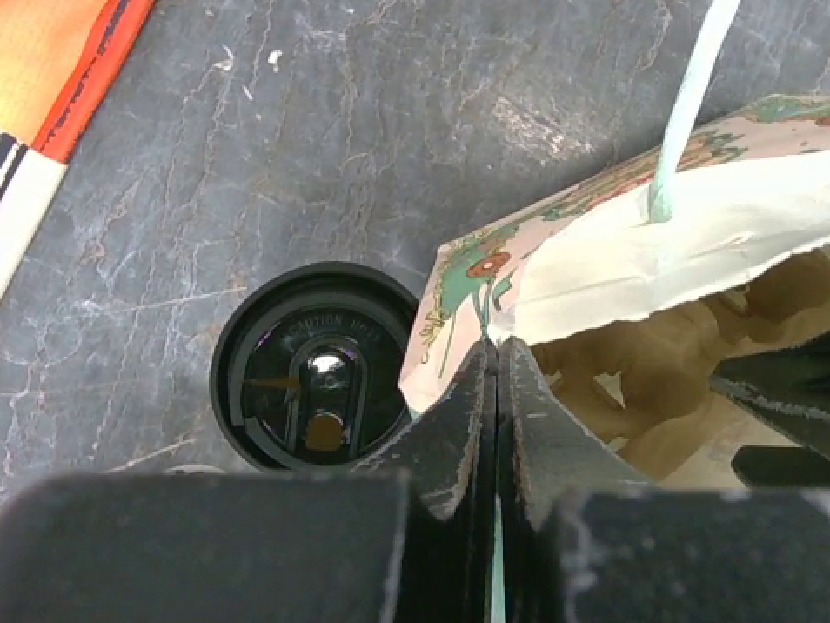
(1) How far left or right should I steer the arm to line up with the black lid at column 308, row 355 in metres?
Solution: left: 0.072
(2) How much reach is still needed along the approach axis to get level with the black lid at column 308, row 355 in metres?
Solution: 0.057
